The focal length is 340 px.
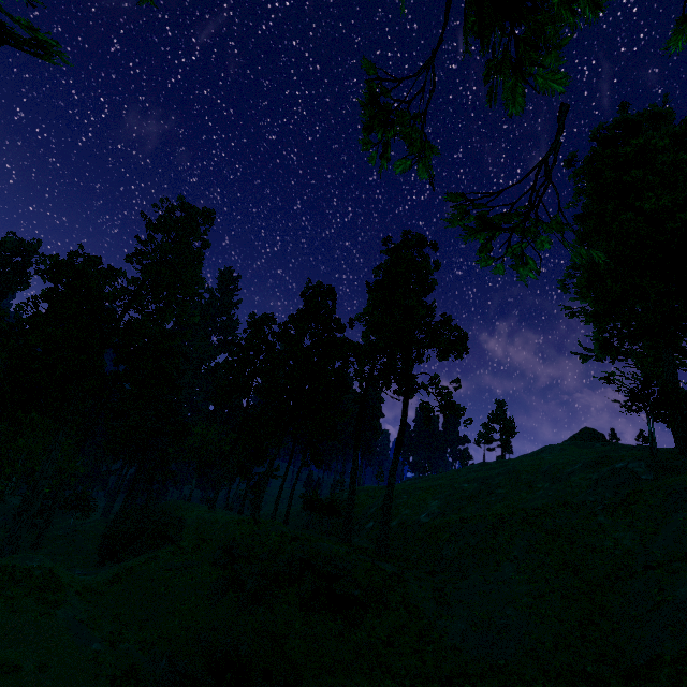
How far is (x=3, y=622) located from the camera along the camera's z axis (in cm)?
2044

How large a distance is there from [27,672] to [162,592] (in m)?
9.32

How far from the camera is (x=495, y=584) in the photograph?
75.6 ft

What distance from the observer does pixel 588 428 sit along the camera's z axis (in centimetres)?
6259

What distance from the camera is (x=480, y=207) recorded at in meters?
2.56

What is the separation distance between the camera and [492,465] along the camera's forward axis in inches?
2218

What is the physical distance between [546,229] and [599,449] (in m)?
61.3

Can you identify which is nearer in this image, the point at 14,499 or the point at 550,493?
the point at 550,493

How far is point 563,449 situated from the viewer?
54.8 metres

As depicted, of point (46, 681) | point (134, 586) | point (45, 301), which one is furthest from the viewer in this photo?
point (45, 301)

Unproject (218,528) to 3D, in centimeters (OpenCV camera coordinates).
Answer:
(-1196, 1770, 3284)

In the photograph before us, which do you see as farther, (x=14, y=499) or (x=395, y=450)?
(x=14, y=499)

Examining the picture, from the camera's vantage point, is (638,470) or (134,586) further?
(638,470)

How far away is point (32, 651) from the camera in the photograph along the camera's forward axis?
18891mm

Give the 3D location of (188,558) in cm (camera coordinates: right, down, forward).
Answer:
(-1326, 1840, 2936)

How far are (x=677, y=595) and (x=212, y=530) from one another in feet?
109

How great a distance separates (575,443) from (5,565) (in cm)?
7254

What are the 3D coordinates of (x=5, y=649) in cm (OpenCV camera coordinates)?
(-1827, 1659, 1859)

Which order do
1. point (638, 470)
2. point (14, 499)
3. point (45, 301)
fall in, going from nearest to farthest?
1. point (638, 470)
2. point (45, 301)
3. point (14, 499)

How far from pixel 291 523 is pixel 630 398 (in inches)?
1831

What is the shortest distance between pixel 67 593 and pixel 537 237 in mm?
37677

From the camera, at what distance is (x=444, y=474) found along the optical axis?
6178cm

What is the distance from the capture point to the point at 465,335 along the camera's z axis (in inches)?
1508
